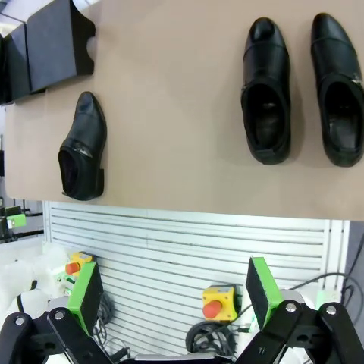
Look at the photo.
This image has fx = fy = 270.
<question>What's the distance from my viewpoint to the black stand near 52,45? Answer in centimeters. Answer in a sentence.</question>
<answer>The z-distance from the camera to the black stand near 52,45 is 62.8 centimeters.</answer>
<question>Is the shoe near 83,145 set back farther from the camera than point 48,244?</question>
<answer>no</answer>
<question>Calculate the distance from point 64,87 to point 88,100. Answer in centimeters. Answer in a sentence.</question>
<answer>The distance of point 64,87 from point 88,100 is about 15.9 centimeters.</answer>
